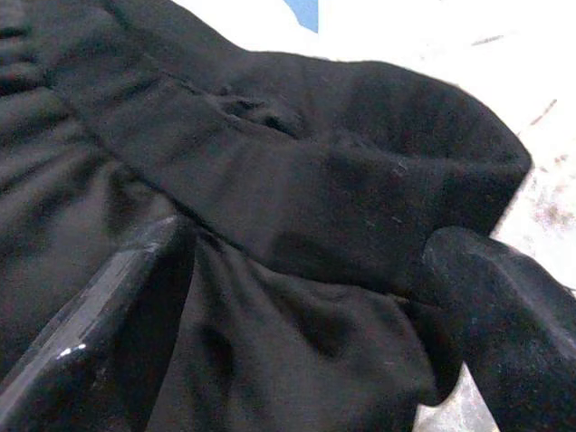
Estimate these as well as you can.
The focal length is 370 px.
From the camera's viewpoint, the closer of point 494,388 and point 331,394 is point 494,388.
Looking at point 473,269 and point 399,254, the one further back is point 399,254.
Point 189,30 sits 16.6 centimetres from the camera.
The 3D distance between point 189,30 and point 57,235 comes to 10.8 centimetres.
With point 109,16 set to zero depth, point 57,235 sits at -4.5 centimetres.
